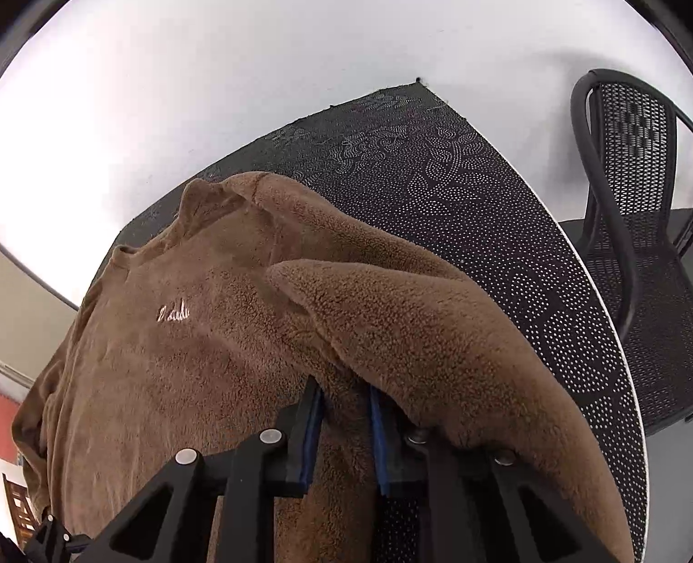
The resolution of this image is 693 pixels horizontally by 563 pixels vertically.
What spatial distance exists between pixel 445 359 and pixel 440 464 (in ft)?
0.101

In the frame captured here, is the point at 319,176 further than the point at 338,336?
Yes

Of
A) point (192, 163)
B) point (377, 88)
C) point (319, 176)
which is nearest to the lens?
point (319, 176)

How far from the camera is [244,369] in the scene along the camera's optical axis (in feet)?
0.464

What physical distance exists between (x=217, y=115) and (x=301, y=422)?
617mm

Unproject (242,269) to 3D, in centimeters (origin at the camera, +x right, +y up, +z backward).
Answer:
(-7.5, 0.9, -19.4)

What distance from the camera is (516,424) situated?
0.197ft

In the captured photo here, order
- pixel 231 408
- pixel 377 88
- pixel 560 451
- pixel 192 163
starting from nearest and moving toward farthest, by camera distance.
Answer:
pixel 560 451, pixel 231 408, pixel 377 88, pixel 192 163

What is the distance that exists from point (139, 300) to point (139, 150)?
53.2 cm

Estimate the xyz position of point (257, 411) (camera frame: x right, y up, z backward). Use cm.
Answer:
(-4.5, -6.5, -12.5)

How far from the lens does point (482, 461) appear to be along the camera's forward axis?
0.062 metres

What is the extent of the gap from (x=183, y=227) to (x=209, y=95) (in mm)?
380

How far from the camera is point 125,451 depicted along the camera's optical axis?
12.2 centimetres

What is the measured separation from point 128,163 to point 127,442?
2.350 ft

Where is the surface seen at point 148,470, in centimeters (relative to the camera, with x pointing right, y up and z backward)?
(-12.4, -11.4, -11.0)

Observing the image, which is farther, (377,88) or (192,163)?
(192,163)

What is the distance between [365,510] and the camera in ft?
0.282

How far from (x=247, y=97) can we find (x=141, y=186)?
39.4 cm

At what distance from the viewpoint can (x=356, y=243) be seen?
0.159 metres

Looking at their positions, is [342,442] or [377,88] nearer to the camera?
[342,442]

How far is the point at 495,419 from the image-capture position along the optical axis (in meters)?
0.063

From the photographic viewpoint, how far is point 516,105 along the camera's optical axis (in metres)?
0.427

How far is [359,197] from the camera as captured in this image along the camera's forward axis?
241 millimetres
